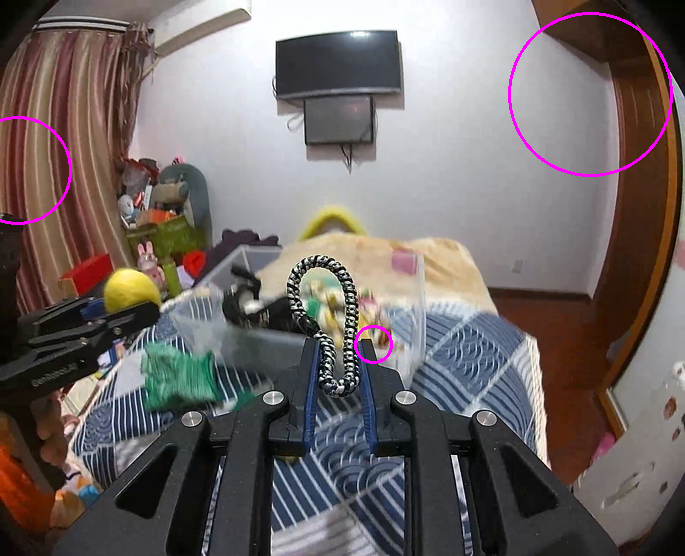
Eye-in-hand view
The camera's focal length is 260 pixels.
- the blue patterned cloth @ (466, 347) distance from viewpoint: 25 cm
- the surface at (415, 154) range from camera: 136 cm
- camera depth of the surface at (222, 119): 142 cm
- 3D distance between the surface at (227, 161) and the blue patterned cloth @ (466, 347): 181 cm
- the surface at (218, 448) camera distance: 6 cm
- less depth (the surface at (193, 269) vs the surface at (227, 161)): the surface at (193, 269)
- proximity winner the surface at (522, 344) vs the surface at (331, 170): the surface at (522, 344)
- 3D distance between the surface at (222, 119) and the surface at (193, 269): 108 cm
